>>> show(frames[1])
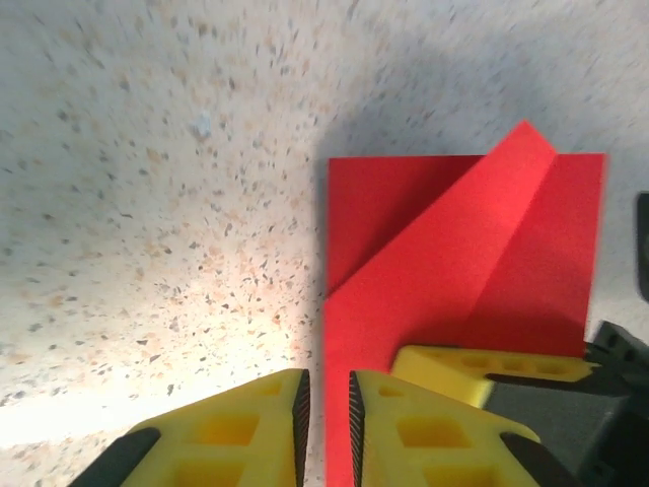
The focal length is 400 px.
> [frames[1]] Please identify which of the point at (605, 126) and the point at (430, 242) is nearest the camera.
The point at (430, 242)
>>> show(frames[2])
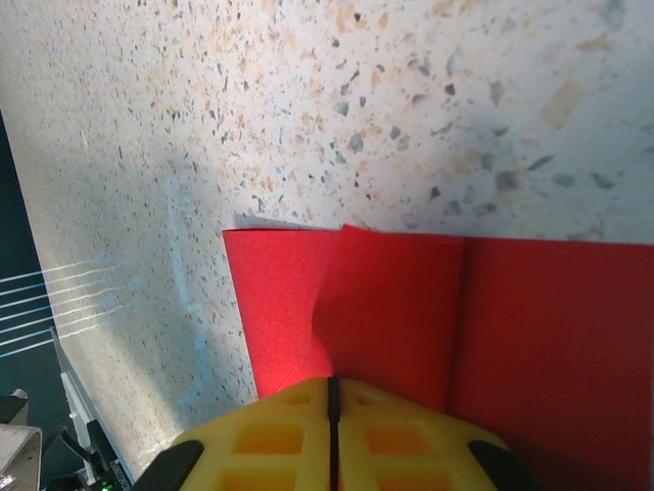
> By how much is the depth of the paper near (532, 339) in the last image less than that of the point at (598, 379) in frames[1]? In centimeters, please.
6.5 cm
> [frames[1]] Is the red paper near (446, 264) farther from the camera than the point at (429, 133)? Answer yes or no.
No
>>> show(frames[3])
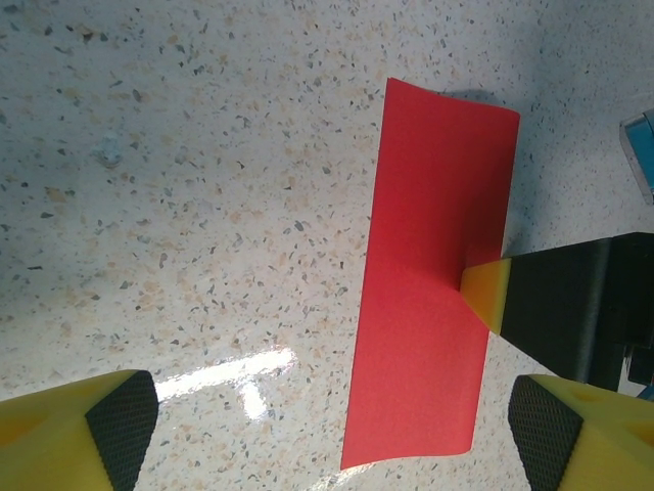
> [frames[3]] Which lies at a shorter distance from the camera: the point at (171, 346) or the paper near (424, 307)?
The point at (171, 346)
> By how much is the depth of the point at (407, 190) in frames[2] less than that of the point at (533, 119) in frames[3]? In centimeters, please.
19.5 cm
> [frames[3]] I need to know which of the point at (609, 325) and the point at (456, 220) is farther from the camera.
The point at (456, 220)
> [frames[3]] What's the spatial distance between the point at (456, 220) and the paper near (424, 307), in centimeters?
Approximately 5.2 cm
